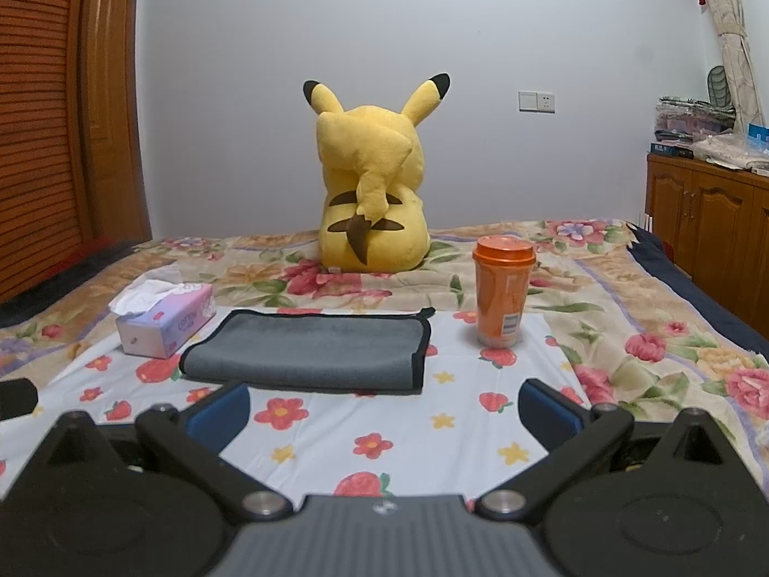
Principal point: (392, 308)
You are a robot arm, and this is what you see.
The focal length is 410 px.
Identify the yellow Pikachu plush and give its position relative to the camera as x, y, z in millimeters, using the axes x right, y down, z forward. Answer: (-28, -120, 812)
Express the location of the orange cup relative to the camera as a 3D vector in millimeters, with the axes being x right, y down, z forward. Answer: (141, -33, 476)
